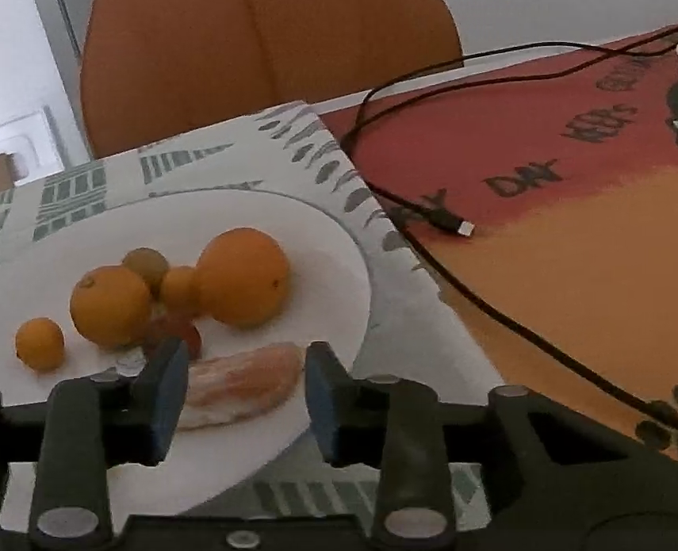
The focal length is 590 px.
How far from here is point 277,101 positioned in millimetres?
727

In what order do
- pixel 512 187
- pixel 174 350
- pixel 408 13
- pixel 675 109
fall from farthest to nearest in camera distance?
1. pixel 408 13
2. pixel 675 109
3. pixel 512 187
4. pixel 174 350

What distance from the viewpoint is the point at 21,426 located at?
8.1 cm

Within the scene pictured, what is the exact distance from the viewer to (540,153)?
1.189 ft

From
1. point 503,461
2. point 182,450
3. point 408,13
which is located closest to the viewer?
point 503,461

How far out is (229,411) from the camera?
0.201 metres

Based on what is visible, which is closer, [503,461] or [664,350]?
[503,461]

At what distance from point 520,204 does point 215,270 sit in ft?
0.573

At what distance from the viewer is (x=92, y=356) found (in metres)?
0.251

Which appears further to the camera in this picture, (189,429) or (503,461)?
(189,429)

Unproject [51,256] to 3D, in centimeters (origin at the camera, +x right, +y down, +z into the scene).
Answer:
(-14.6, -0.8, 27.9)

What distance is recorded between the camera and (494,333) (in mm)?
240

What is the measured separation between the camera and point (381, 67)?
70.1 centimetres

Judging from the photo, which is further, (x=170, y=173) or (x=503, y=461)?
(x=170, y=173)

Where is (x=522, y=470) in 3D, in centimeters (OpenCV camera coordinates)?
(2.4, 2.5, 7.0)

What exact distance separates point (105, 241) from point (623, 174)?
0.977ft

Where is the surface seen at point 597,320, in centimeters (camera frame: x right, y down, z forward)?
(11.0, 2.1, 23.5)

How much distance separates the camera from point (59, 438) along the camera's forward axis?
2.83 inches

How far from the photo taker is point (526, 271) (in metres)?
0.269

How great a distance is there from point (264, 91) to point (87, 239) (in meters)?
0.478

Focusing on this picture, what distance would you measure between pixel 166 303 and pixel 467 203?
174mm

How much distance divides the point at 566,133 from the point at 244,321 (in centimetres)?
26.3

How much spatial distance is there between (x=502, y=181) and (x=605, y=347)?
0.479 feet
